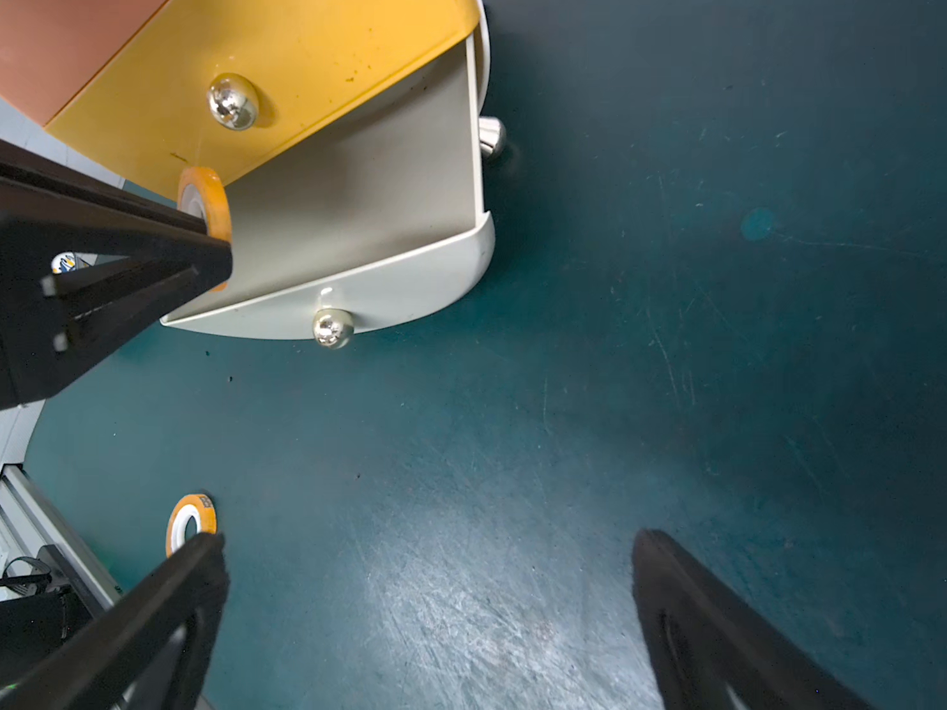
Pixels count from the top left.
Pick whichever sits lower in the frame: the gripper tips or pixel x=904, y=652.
pixel x=904, y=652
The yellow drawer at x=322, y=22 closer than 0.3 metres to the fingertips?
yes
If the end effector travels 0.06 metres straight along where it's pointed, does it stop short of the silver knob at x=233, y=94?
yes
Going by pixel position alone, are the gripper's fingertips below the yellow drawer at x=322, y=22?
yes
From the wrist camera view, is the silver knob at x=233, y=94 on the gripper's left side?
yes
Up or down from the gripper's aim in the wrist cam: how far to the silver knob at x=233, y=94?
up by 0.087 metres
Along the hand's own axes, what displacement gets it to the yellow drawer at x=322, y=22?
left by 0.044 metres, up by 0.112 metres, forward by 0.154 metres
